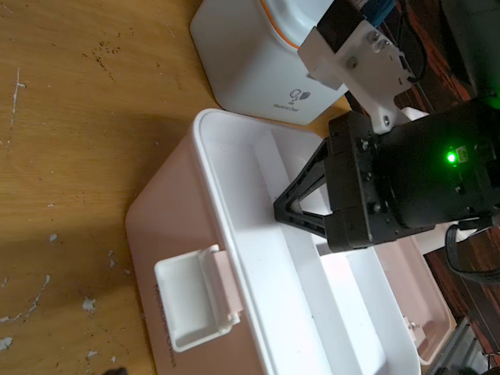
<question>Is the width of the latch above 0.98 inches? Reply YES or NO.</question>
<answer>YES</answer>
<question>Where along the depth axis is the latch, counting from the camera in inches?</question>
<answer>6.8 inches</answer>
